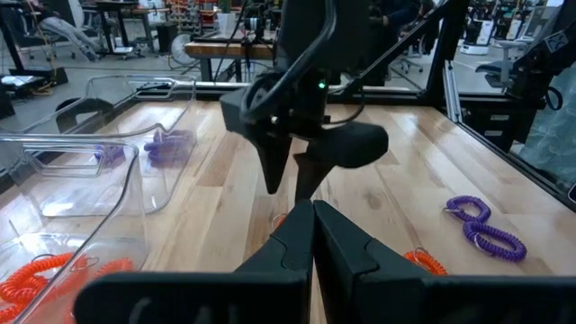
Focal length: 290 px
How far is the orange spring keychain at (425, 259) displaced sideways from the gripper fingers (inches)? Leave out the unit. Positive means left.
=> -4.6
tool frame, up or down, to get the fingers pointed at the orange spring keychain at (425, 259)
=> down
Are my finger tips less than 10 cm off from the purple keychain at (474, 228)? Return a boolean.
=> False
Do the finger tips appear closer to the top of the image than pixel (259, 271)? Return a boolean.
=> True
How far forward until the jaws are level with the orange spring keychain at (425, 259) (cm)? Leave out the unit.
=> 13.0
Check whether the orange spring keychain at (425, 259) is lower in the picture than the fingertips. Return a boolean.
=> True
